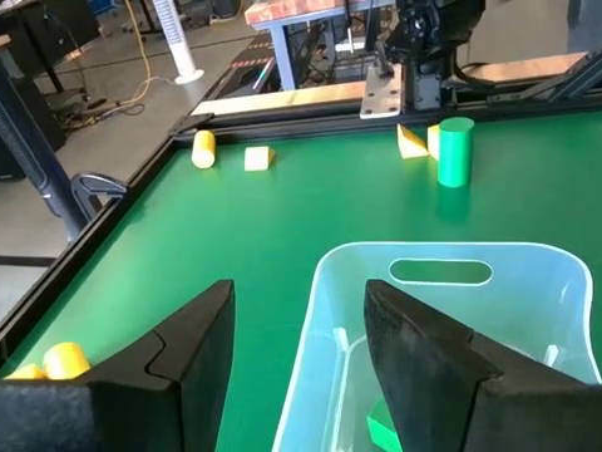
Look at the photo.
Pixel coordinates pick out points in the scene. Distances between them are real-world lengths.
> Estimate the distance that separates the spot at pixel (40, 226) and the spot at pixel (122, 161).
68.5 cm
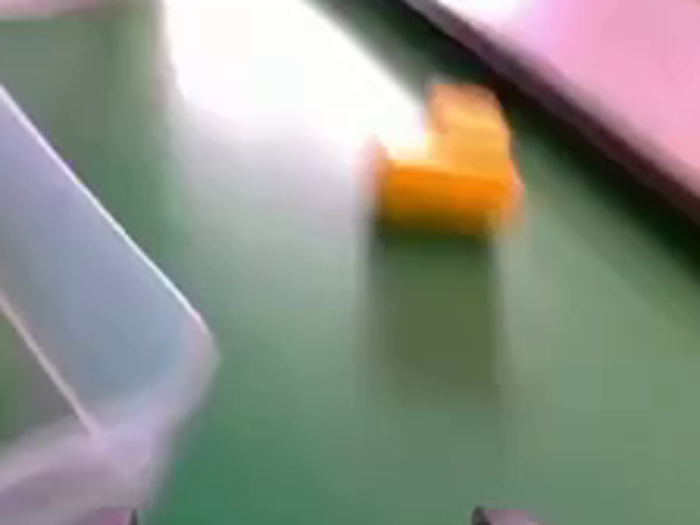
> Estimate the distance that separates the spot at pixel (276, 426) and the spot at pixel (73, 217).
10.7 cm
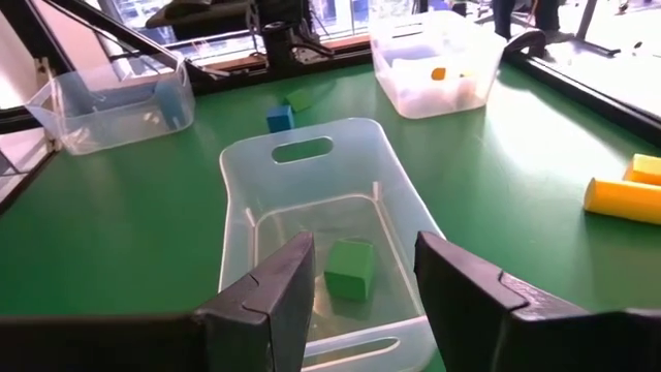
> Estimate the distance that separates the spot at pixel (415, 41) and the spot at pixel (492, 130).
22.7 cm
